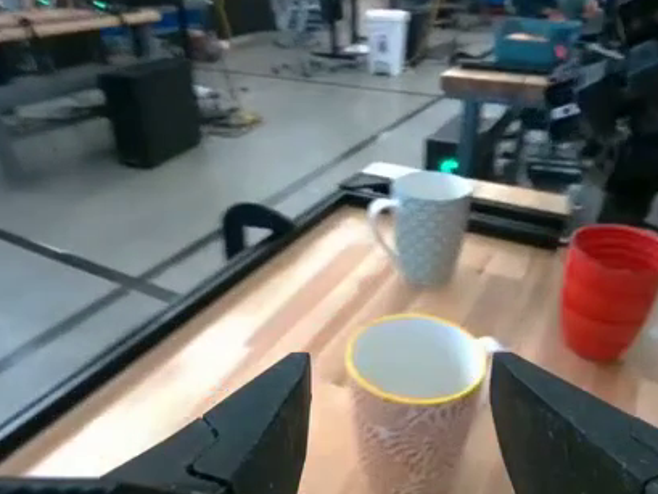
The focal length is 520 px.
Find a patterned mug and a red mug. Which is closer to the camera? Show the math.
Patterned mug: at (415, 356), depth ≈ 34.9 cm
Red mug: at (620, 282), depth ≈ 41.1 cm
Compare the depths: 34.9 < 41.1
Answer: patterned mug
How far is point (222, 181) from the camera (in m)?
3.168
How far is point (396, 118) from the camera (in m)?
4.286
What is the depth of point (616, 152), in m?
0.550
